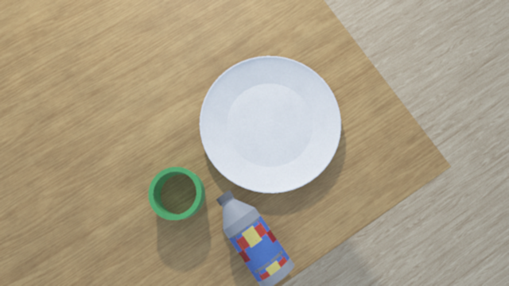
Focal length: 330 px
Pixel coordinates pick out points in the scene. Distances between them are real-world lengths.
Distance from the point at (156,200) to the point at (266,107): 10.8 inches
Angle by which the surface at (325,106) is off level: 21°
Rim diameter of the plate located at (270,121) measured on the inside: 10.5 inches
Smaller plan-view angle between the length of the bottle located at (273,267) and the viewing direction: 37°
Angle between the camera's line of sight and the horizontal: 79°
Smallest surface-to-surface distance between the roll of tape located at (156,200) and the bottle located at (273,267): 1.0 inches
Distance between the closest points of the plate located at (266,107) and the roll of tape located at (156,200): 1.4 inches
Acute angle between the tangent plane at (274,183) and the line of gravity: 68°
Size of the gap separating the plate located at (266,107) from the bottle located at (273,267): 0.7 inches
